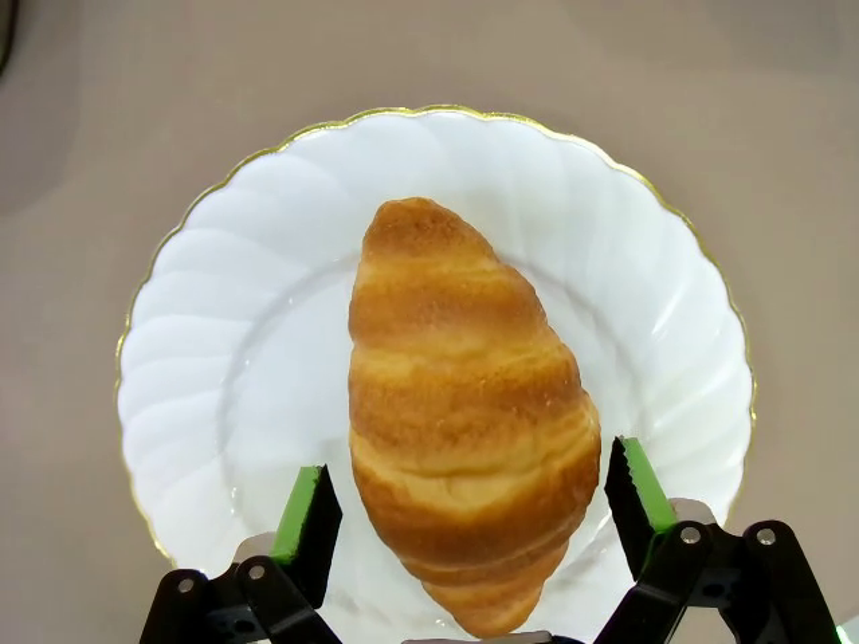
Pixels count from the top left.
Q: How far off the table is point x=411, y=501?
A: around 5 centimeters
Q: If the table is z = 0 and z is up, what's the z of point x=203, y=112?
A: around 0 centimeters
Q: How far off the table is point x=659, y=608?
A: around 9 centimeters
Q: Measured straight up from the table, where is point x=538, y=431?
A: around 4 centimeters
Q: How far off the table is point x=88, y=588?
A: around 0 centimeters
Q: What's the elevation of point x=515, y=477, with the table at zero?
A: around 5 centimeters
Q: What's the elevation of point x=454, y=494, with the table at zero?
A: around 5 centimeters
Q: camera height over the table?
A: around 15 centimeters
